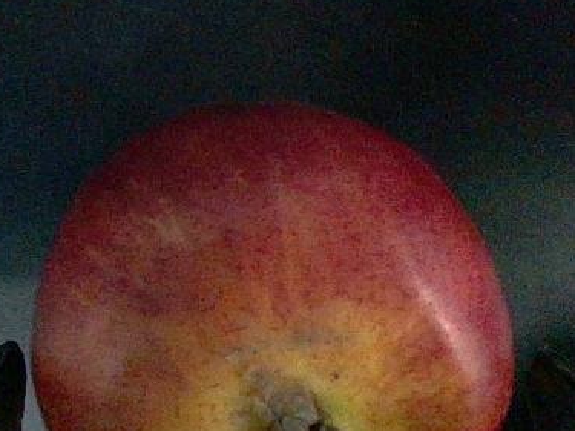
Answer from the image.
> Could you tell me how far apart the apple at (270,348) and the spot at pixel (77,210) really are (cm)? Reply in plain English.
Roughly 3.3 centimeters.
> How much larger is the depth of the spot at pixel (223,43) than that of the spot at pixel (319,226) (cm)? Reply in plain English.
5.8 centimeters, approximately.
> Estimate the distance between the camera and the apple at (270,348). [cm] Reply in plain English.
7.0 centimeters.
